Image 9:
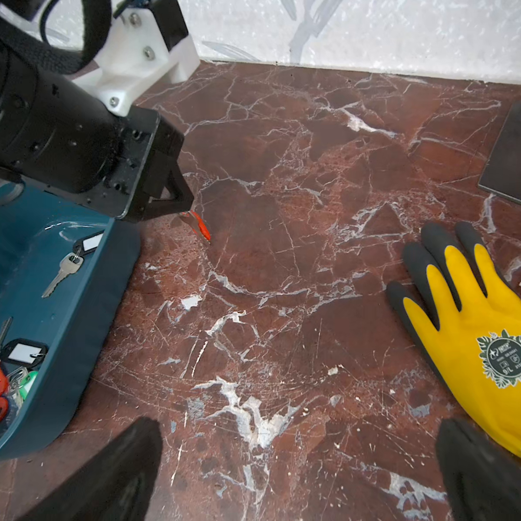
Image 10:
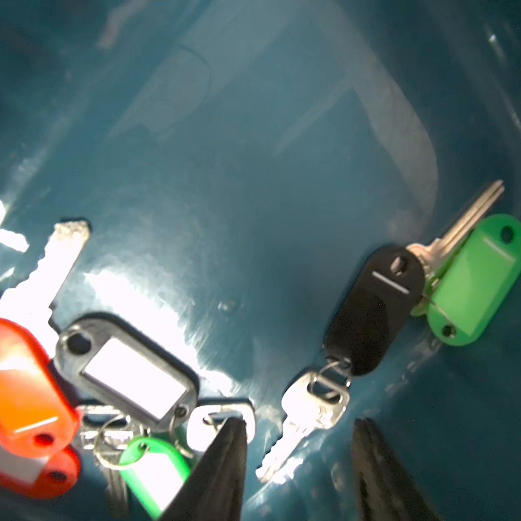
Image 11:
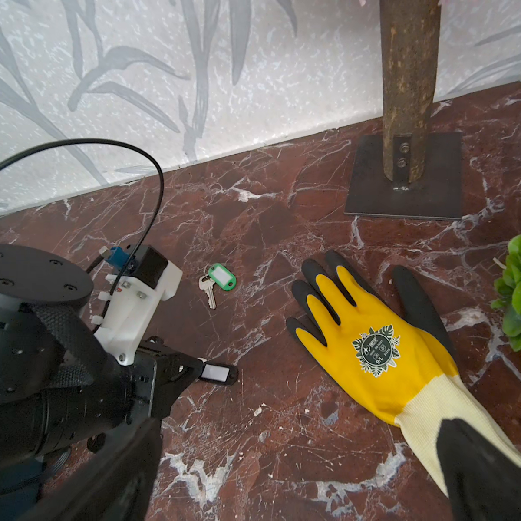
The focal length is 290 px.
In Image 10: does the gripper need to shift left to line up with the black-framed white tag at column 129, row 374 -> Yes
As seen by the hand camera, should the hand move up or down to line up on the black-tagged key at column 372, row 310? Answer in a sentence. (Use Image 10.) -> Move up in the image.
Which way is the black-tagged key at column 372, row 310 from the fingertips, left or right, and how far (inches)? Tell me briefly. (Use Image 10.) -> About 1.0 inches right.
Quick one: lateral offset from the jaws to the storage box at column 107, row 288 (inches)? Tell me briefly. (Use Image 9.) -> About 7.2 inches left.
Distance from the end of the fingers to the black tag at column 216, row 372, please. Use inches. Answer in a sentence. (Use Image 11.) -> That's about 10.0 inches.
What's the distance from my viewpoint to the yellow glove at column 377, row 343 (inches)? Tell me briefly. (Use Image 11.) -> Somewhere near 11.1 inches.
